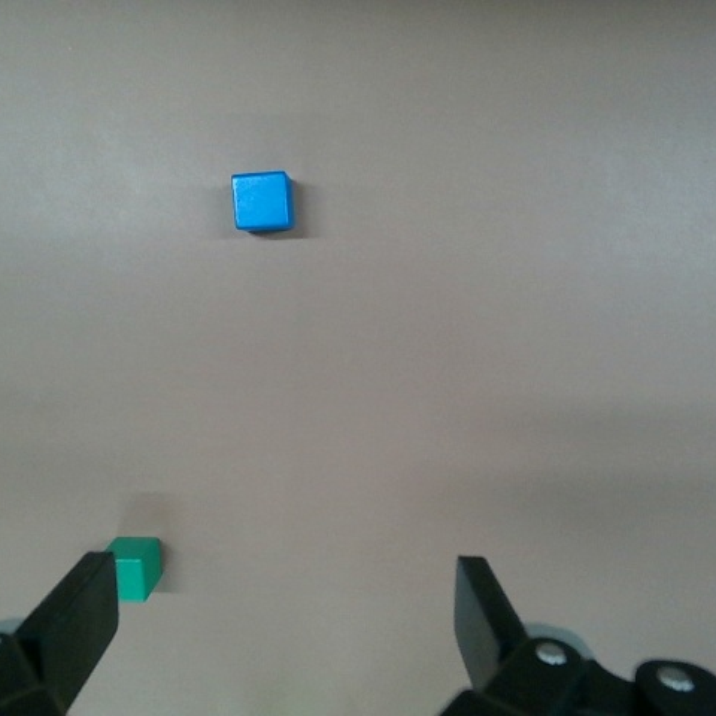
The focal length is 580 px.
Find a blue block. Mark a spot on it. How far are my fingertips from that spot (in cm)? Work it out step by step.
Where the fingertips would meet: pixel (292, 570), depth ≈ 16.4 cm
Blue block: pixel (261, 194), depth ≈ 52.9 cm
Forward = object depth - fingertip depth = 52.9 - 16.4 = 36.5 cm
Right of the fingertips ≈ -5.2 cm
Down from the fingertips ≈ -21.2 cm
Straight-line distance = √(forward² + right² + down²) = √(36.5² + (-5.2)² + (-21.2)²) = 42.5 cm
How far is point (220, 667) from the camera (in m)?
0.665
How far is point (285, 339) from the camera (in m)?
0.593
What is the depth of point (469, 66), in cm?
53.9
